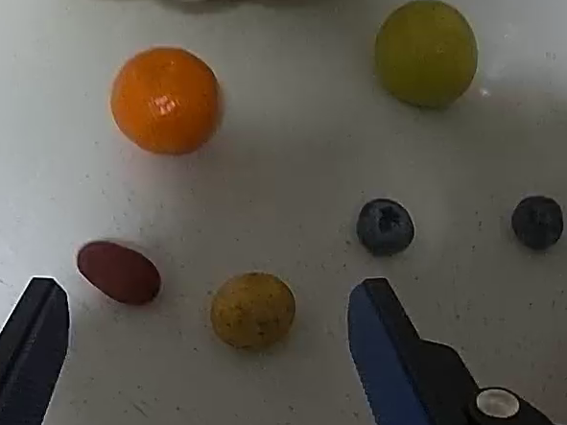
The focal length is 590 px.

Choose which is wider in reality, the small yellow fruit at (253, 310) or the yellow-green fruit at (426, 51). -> the yellow-green fruit
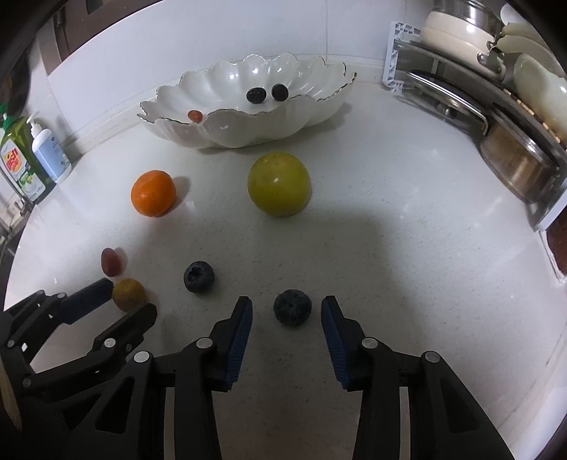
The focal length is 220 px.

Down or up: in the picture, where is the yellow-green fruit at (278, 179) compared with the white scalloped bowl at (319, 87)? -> down
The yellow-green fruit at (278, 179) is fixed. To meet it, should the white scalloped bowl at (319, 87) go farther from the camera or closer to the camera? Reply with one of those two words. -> closer
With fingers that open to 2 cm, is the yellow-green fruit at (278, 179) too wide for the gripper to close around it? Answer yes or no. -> yes
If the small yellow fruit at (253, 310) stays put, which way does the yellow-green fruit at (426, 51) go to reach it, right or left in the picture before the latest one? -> left
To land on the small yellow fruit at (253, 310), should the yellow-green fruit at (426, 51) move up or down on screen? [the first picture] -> down
